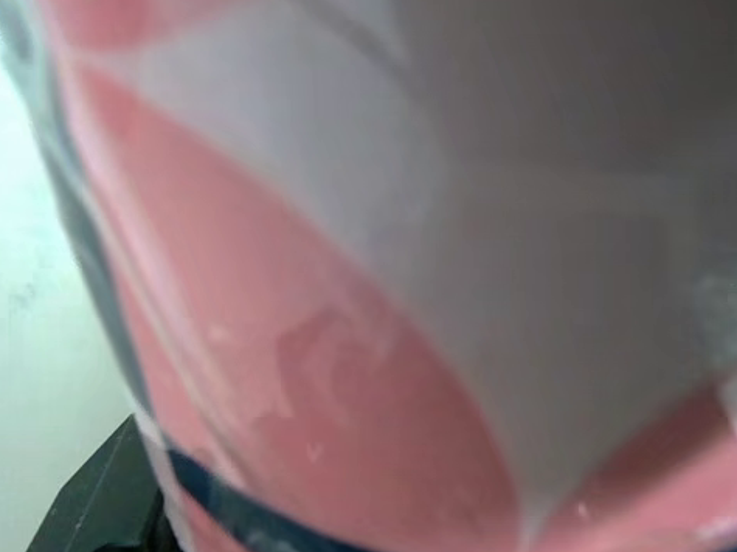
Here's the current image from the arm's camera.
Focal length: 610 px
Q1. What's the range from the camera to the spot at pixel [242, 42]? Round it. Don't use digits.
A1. seven centimetres

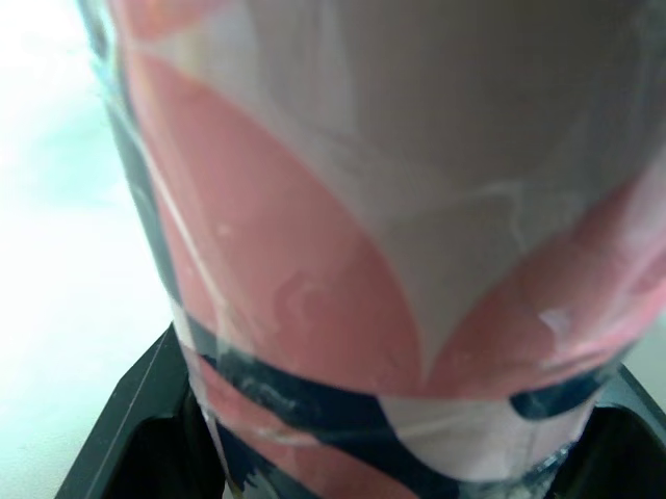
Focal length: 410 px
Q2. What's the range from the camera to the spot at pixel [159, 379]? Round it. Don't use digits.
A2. seven centimetres

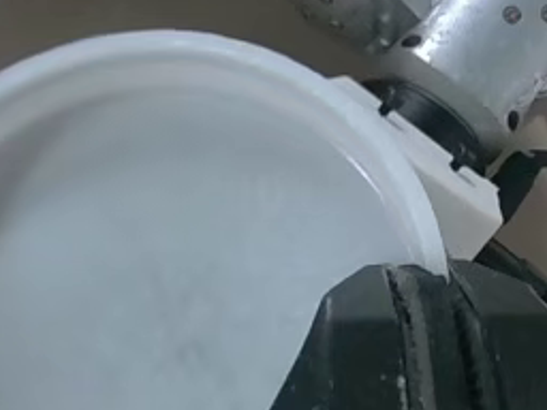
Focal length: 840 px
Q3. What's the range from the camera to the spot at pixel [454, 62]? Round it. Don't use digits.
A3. twenty-two centimetres

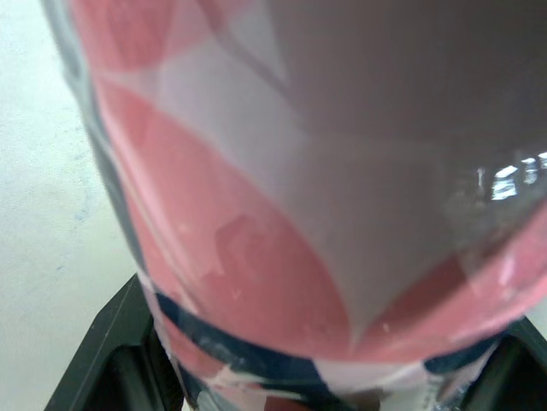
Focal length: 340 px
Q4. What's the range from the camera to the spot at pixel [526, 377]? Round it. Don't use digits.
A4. six centimetres

